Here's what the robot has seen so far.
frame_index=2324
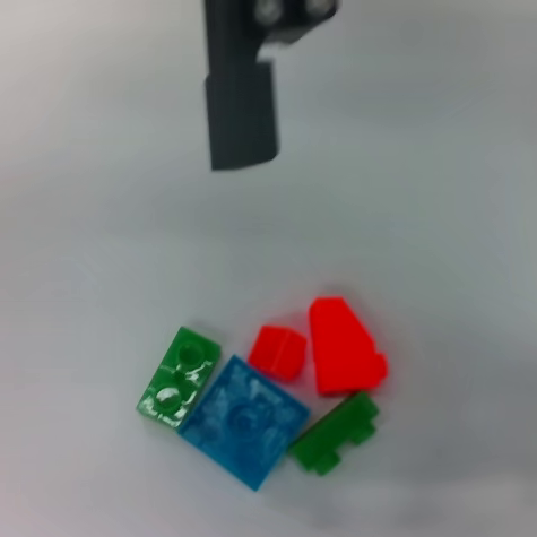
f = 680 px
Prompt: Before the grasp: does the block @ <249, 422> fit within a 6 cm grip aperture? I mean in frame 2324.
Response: Yes

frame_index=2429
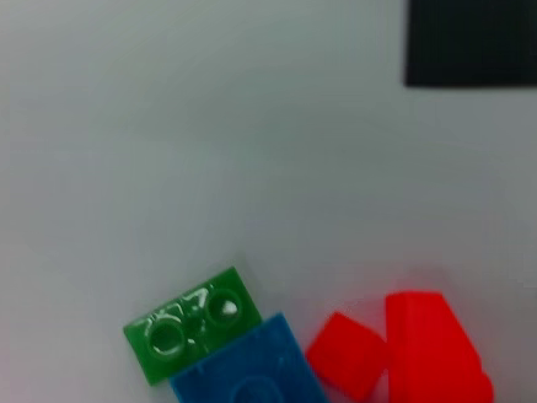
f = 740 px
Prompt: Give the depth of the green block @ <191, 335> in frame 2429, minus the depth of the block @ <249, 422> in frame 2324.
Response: -4.0 cm

